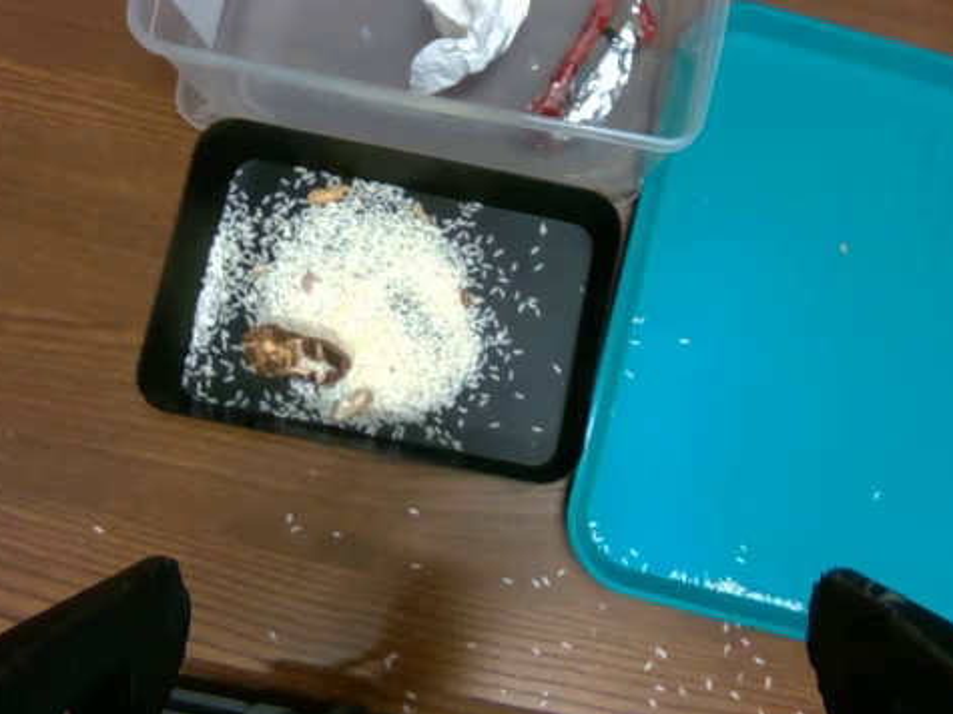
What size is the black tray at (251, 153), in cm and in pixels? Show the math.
True size ≈ 27.6 cm
Edge pixels: (168, 259), (599, 343)
Size in pixels = sqrt((599 - 168)^2 + (343 - 259)^2) = 439 px
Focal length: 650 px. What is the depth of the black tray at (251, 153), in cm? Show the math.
Depth = focal length * true size / size in pixels = 650 * 27.6 / 439 = 40.9 cm
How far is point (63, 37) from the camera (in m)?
0.436
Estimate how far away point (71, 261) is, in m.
0.421
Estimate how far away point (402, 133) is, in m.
0.388
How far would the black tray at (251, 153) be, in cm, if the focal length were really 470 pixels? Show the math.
Depth = focal length * true size / size in pixels = 470 * 27.6 / 439 = 29.5 cm
